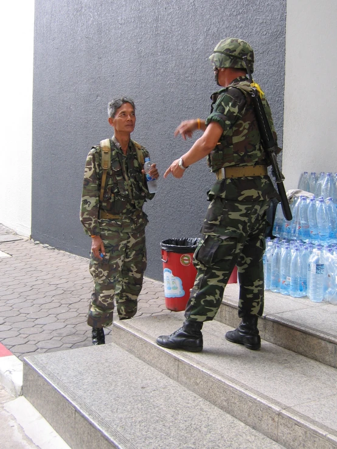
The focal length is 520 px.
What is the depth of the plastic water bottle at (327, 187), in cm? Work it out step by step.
Opposite edges: (328, 172), (326, 198)
Physical size ≈ 24.9 cm
Size in the image = √((328 - 326)² + (198 - 172)²) = 26 px
Depth = focal length · physical size / size in the image = 520 · 24.9 / 26 = 498.0 cm
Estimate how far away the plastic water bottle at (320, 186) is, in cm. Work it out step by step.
Opposite edges: (322, 172), (317, 197)
Physical size ≈ 25.1 cm
Size in the image = √((322 - 317)² + (197 - 172)²) = 25 px
Depth = focal length · physical size / size in the image = 520 · 25.1 / 25 = 522.1 cm
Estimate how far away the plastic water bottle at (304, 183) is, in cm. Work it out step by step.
Opposite edges: (304, 171), (304, 191)
Physical size ≈ 18.6 cm
Size in the image = 191 - 171 = 20 px
Depth = focal length · physical size / size in the image = 520 · 18.6 / 20 = 483.6 cm
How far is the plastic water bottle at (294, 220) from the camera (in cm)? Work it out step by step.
Opposite edges: (296, 197), (292, 238)
Physical size ≈ 38.6 cm
Size in the image = √((296 - 292)² + (238 - 197)²) = 41 px
Depth = focal length · physical size / size in the image = 520 · 38.6 / 41 = 489.6 cm
